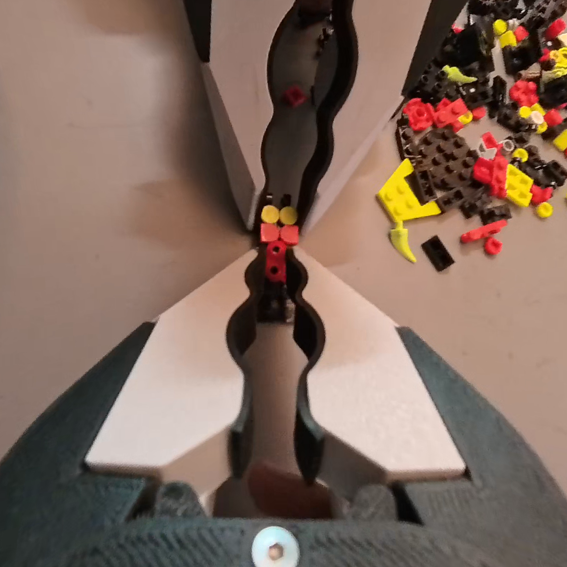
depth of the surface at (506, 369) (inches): 7.4
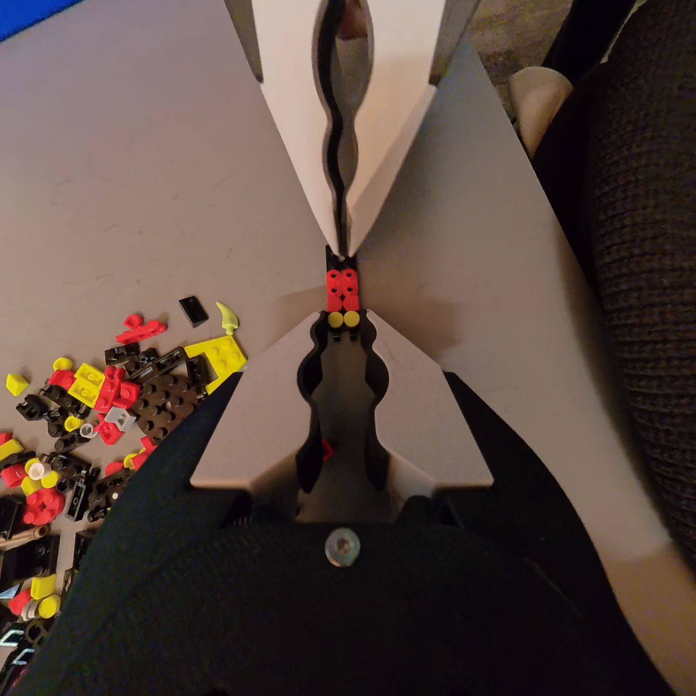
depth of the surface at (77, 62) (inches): 7.7
